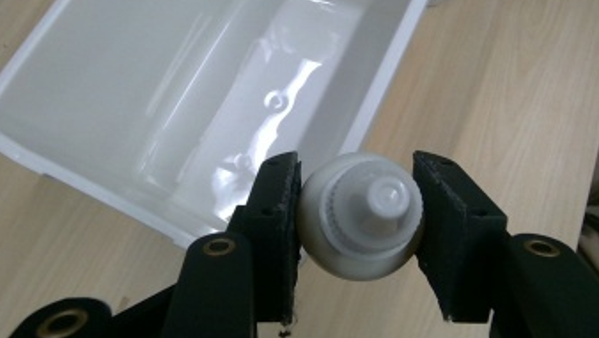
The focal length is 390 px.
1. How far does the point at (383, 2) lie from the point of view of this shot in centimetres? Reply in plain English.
It's about 31.3 cm away.
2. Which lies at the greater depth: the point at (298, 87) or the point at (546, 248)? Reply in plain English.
The point at (298, 87) is the farther one.
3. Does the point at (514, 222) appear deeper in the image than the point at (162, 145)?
No
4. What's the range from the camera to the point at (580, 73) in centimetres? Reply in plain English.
Approximately 29.6 cm.
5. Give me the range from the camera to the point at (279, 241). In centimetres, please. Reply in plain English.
It's roughly 7.7 cm from the lens.
